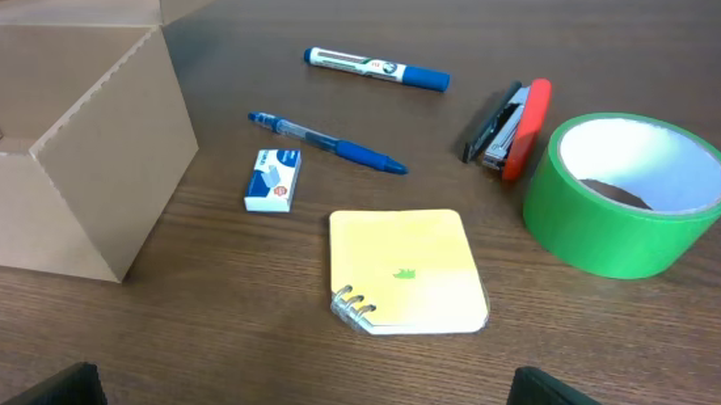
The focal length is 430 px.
Is the small white-blue eraser box at (x=272, y=188) on the gripper's right or left side? Left.
What planar nudge makes the fingers point straight at the blue marker at (x=413, y=76) (centimetres)? 9.1 cm to the right and 3.7 cm up.
Where does the blue pen at (x=344, y=148) sit laterally compared with the fingertips (centimetres)? 2.6 cm to the right.
my fingertips and the green tape roll at (x=629, y=194), less than 17 cm apart? Write 1 for yes and 0 for no. 0
